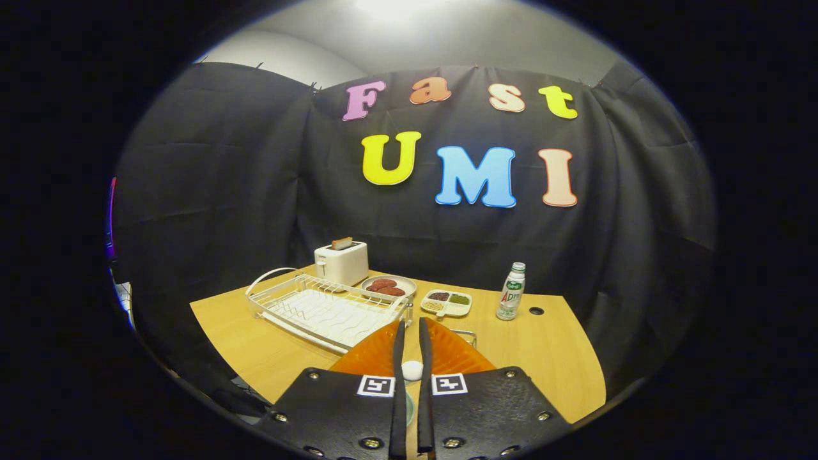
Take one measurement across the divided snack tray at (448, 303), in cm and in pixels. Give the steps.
Physical size ≈ 15.9 cm
Edge pixels: (421, 301), (471, 307)
Size in pixels = √((471 − 421)² + (307 − 301)²) = 50 px
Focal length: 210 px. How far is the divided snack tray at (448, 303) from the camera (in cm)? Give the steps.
Depth = focal length × physical size ÷ size in pixels = 210 × 15.9 ÷ 50 = 66.8 cm
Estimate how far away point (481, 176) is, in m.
0.809
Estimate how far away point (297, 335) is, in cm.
40.7
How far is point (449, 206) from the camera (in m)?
0.870
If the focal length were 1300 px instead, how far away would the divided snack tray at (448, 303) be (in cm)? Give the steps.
Depth = focal length × physical size ÷ size in pixels = 1300 × 15.9 ÷ 50 = 413.4 cm
